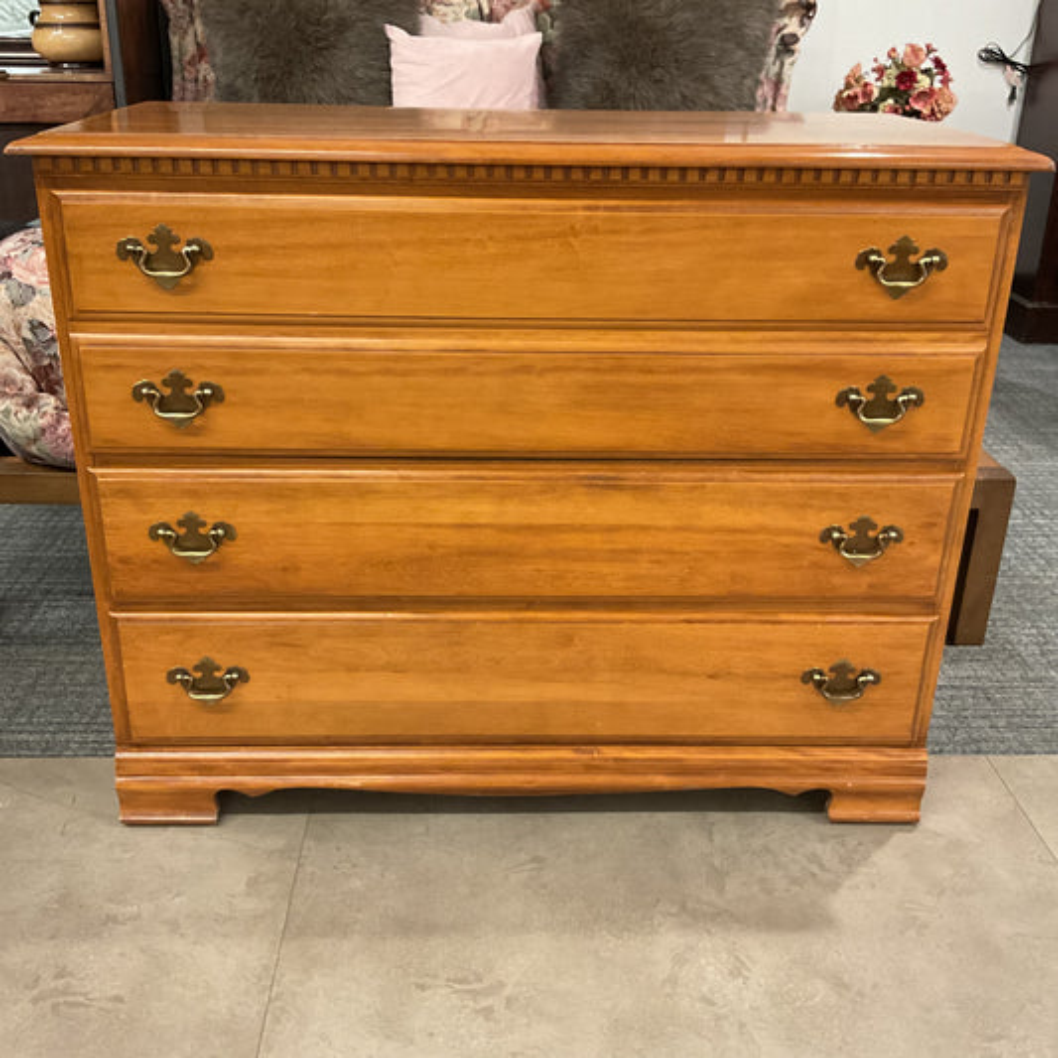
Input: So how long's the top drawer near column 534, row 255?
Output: ~1.1m
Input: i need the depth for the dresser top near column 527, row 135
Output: ~2.0m
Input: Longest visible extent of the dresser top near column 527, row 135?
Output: ~1.2m
